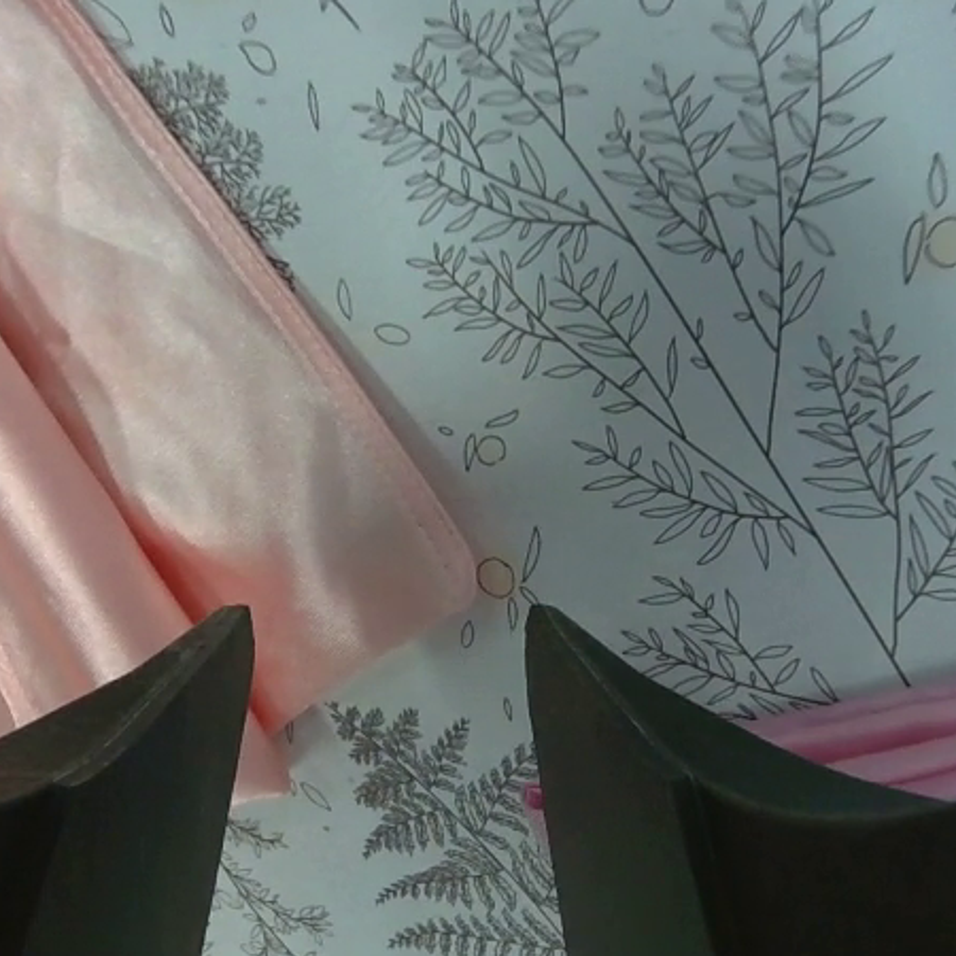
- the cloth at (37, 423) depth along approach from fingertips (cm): 6
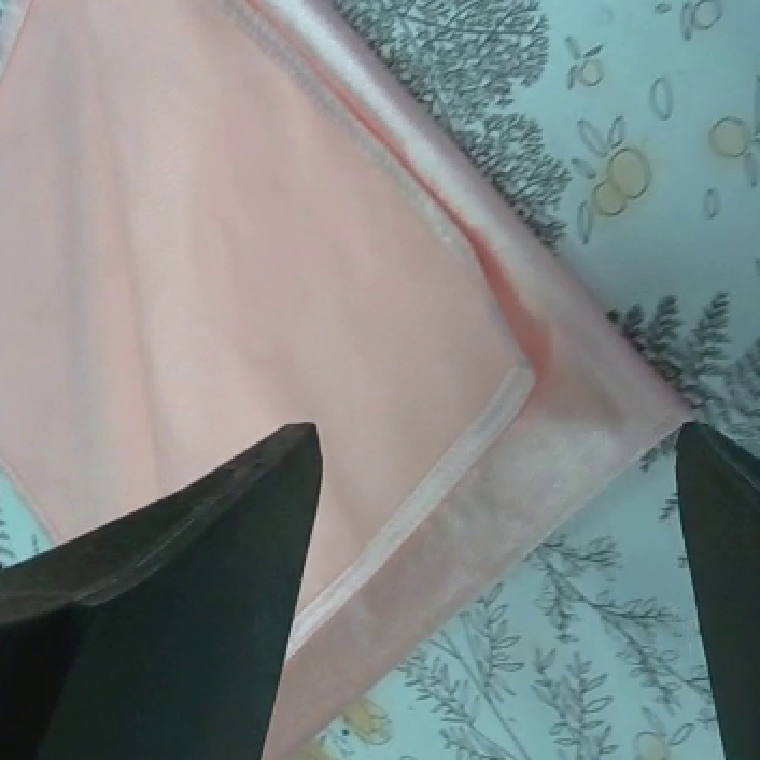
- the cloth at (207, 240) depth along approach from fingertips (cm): 11
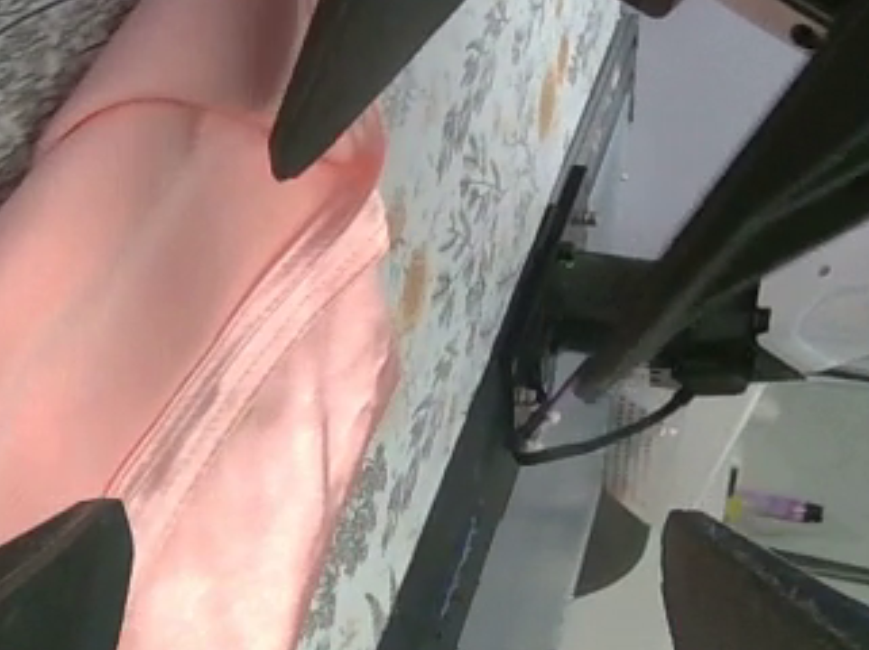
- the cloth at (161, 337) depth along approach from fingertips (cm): 6
